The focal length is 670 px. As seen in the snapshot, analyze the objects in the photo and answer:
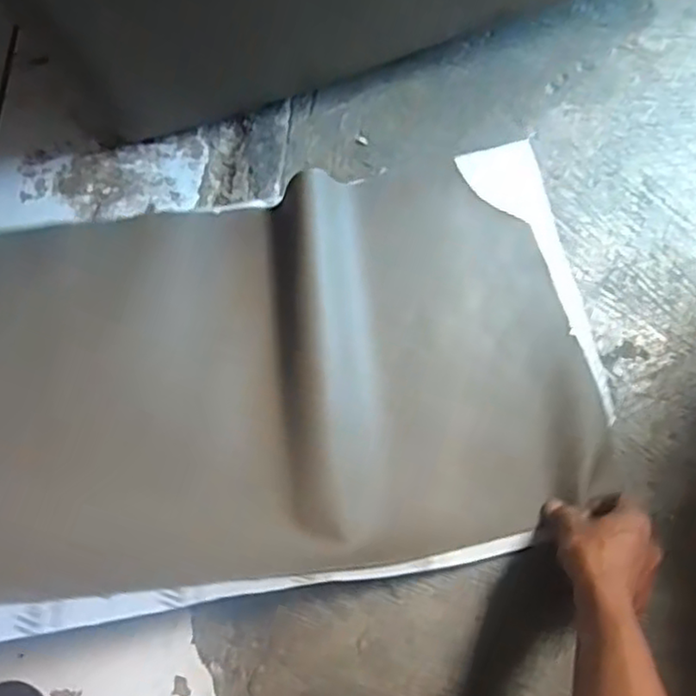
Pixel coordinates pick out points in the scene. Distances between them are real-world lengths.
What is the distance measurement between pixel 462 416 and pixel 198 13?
0.432 m

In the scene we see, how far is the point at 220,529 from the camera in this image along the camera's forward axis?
1.949 ft

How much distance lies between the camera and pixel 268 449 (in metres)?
0.617

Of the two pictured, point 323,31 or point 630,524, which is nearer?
point 630,524

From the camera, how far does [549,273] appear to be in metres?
0.704

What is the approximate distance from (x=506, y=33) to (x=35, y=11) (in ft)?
1.593

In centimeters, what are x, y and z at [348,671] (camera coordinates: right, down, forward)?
(0.1, 29.0, 56.2)

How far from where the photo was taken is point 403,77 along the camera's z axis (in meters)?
0.780

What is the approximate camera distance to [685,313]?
2.314 feet

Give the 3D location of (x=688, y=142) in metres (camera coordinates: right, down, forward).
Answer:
(0.356, -0.208, 0.773)

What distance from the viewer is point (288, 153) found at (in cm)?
74.2

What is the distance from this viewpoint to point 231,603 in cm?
57.3

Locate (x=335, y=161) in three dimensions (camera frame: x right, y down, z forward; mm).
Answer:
(-15, -189, 742)

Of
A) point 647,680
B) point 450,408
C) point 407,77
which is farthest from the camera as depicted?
point 407,77

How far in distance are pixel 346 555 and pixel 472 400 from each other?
191 millimetres

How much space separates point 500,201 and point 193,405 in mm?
376

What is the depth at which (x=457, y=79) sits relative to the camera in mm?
780

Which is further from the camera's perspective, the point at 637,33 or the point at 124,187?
the point at 637,33

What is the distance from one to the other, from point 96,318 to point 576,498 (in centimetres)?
48.7

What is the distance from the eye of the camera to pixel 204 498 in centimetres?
60.5

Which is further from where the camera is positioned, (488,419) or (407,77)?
(407,77)

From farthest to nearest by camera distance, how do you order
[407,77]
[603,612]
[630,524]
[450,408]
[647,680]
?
[407,77]
[450,408]
[630,524]
[603,612]
[647,680]

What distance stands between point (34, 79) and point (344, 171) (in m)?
0.336
